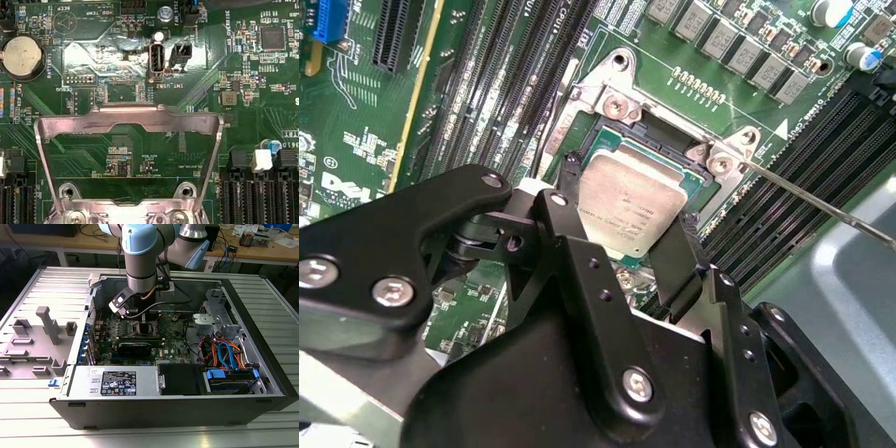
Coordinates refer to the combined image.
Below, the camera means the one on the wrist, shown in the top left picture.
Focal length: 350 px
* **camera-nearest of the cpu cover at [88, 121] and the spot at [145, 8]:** the cpu cover at [88, 121]
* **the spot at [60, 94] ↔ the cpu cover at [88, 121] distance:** 6 cm
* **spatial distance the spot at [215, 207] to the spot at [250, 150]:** 3 cm
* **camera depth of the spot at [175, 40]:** 18 cm
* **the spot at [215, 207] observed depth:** 16 cm
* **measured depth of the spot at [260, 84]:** 17 cm
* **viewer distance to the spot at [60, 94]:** 17 cm
